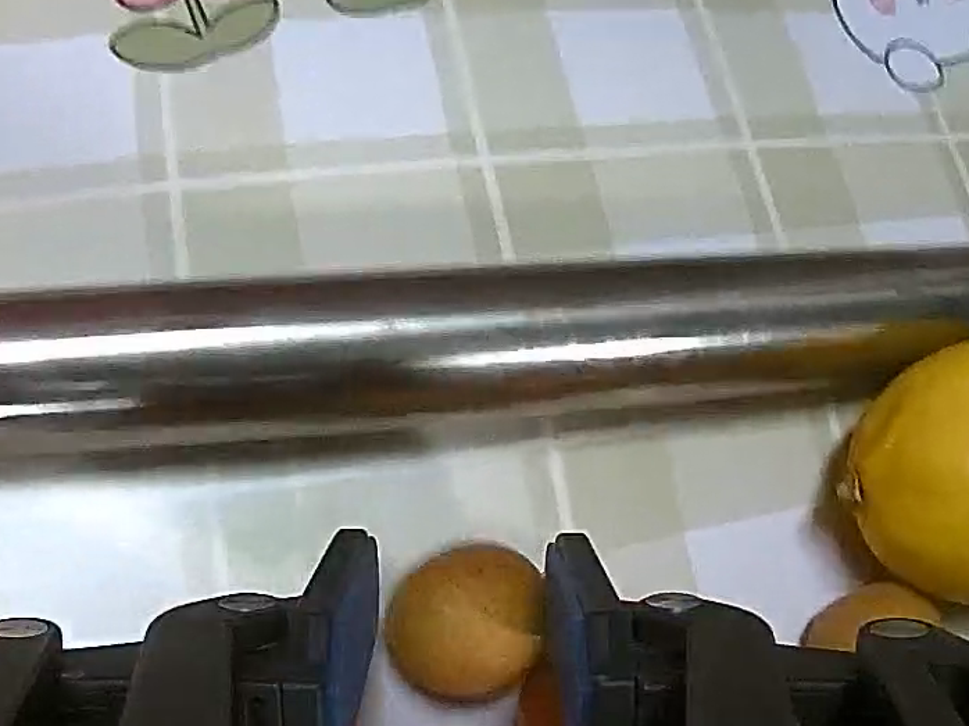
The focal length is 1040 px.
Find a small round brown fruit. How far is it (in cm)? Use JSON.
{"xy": [461, 630], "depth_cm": 16.0}
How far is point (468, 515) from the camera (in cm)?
19.1
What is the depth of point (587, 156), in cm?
22.4
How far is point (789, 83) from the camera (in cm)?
24.5
